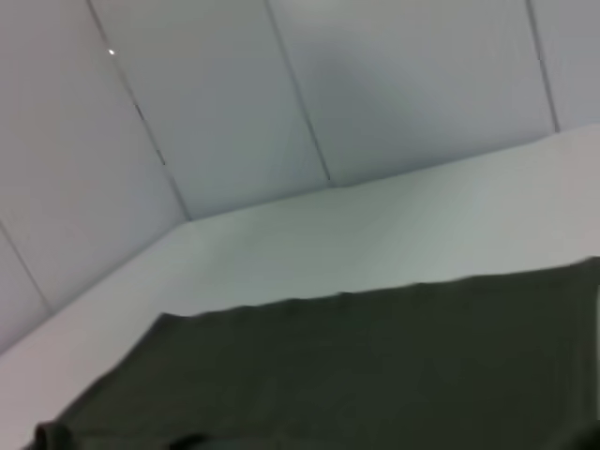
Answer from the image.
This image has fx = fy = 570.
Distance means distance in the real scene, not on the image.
The vector from pixel (x=422, y=50) to pixel (x=384, y=350) has a length of 22.0 inches.
The depth gap between pixel (x=384, y=350) and the farther pixel (x=431, y=157) is 18.3 inches.
The range from the camera to pixel (x=90, y=253) is 42.0 inches.
Between pixel (x=489, y=426) and pixel (x=367, y=119), the greater distance from the camera belongs to pixel (x=367, y=119).
